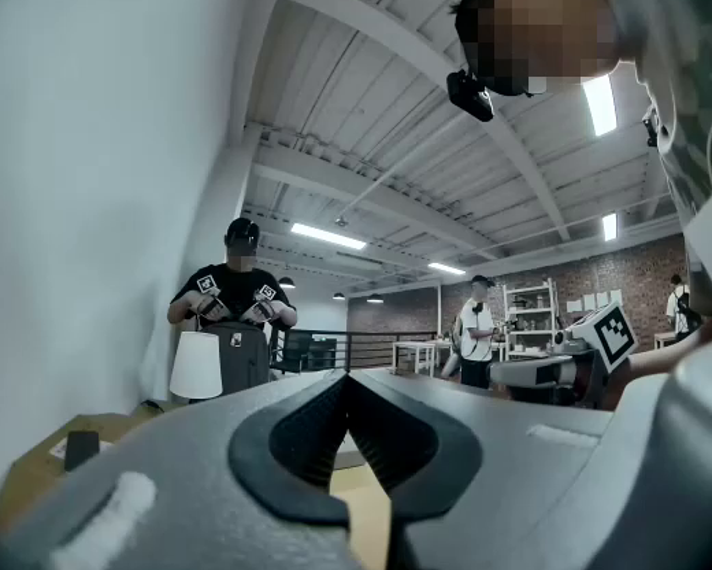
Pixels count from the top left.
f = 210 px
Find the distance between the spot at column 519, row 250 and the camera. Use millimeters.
4328mm
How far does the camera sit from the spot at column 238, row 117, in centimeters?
112.2cm
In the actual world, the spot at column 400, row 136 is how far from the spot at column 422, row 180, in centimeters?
82.1cm
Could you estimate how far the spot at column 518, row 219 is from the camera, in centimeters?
313.2cm
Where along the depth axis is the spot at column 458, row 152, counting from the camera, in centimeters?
193.8cm
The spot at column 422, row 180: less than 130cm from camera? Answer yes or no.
no
